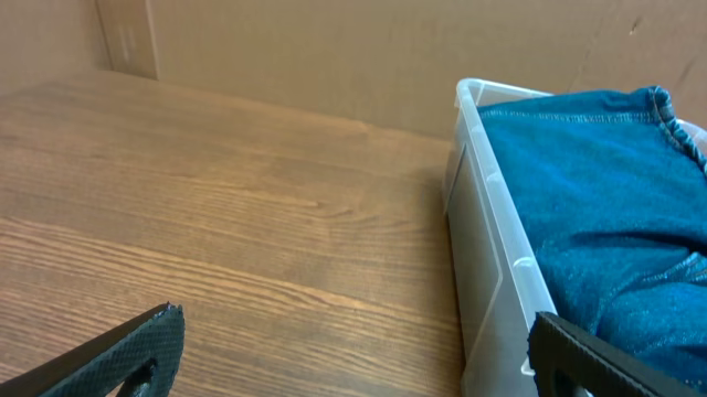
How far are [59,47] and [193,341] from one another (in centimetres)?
59.4

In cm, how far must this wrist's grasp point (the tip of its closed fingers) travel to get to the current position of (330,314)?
20.1

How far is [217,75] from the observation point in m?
0.621

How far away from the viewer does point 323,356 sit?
257mm

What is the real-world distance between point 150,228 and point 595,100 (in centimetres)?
47.5

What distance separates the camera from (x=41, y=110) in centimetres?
49.2

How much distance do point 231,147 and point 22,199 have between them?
0.723ft

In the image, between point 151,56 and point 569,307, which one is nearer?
point 569,307

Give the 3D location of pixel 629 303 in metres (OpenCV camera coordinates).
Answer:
(0.130, 0.049, 0.167)

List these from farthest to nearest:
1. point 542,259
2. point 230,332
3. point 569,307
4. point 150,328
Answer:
point 230,332, point 542,259, point 569,307, point 150,328

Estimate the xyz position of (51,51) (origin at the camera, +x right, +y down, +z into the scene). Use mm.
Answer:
(-480, -235, 562)

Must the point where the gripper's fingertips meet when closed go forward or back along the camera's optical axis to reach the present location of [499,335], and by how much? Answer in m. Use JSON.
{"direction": "forward", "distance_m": 0.084}

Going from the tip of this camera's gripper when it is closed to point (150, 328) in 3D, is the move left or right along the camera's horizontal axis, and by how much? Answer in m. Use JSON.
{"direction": "left", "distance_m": 0.045}

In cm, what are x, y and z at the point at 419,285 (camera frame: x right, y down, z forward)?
(5.9, 7.8, 32.7)

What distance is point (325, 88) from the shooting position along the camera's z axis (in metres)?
0.604

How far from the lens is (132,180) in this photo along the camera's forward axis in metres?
0.393

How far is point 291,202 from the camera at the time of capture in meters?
0.401

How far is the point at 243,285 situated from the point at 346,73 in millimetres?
406

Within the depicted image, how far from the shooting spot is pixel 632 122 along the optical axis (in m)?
0.369

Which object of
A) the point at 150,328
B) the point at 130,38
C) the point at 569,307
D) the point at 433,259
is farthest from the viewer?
the point at 130,38

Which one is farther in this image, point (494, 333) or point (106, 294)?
point (106, 294)

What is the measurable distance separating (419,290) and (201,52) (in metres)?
0.538

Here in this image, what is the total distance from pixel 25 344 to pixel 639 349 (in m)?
0.351

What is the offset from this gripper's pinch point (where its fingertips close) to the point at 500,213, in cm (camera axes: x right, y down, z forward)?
(8.3, -2.6, 10.5)

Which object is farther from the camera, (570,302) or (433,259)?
(433,259)

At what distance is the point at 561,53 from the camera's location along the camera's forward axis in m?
0.522

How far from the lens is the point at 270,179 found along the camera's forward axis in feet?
1.417
